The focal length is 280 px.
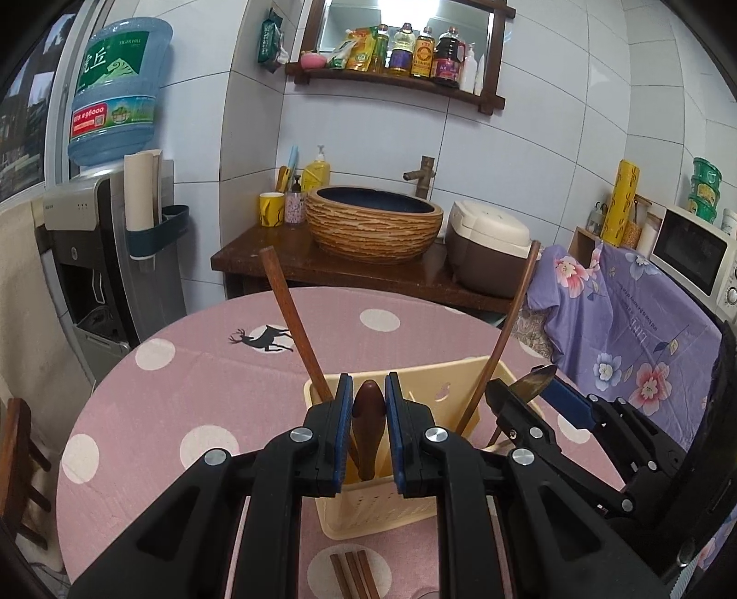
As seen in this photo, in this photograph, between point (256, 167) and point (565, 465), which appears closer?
point (565, 465)

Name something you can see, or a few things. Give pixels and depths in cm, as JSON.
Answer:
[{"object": "counter", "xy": [295, 263], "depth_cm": 64.1}, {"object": "dark wooden spoon", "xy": [369, 429], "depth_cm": 11.2}, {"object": "ribbed basin", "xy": [373, 226], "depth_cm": 60.8}, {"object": "rice cooker", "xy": [488, 249], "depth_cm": 56.4}, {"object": "flat wooden spatula", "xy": [295, 323], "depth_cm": 13.7}]

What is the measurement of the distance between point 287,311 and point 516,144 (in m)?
1.10

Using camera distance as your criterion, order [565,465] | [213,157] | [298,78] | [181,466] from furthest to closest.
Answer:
[298,78], [213,157], [181,466], [565,465]

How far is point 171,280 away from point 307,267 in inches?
17.42

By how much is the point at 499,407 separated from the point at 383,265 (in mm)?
581

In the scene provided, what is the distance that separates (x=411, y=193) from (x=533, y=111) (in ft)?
2.02

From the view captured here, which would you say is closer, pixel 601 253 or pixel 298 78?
pixel 298 78

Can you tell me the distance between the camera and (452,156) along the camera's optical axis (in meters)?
0.88

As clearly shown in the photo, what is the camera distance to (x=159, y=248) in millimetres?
485

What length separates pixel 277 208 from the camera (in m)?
0.84

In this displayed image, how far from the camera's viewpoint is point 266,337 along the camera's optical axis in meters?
0.41

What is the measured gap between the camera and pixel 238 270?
63.6 cm

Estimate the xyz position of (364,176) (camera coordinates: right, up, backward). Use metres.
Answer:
(-0.018, 0.475, -0.940)

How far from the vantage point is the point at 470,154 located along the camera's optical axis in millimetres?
870

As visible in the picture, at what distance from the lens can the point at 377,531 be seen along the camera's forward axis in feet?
0.65

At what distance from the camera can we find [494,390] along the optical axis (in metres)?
0.14

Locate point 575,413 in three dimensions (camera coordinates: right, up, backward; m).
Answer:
(0.122, -0.062, -0.126)
